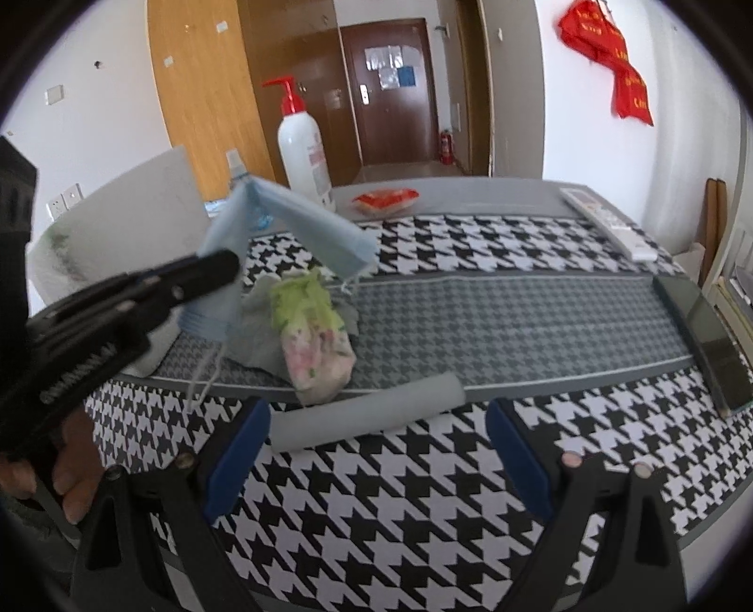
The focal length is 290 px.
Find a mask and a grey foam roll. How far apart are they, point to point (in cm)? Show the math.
Mask: pixel (301, 221), depth ≈ 14.6 cm
Grey foam roll: pixel (367, 416), depth ≈ 14.0 cm
Offset across the image ≈ 10.8 cm
Depth offset = 14.6 − 14.0 = 0.6 cm
Straight-line distance = √(offset across the image² + depth offset²) = √(10.8² + 0.6²) = 10.8 cm
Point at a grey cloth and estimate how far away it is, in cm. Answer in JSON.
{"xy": [263, 339], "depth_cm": 20.0}
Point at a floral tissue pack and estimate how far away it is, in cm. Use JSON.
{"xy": [315, 343], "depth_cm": 15.1}
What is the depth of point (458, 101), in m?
2.23
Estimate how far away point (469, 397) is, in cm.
15.1
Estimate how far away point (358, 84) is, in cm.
261.5
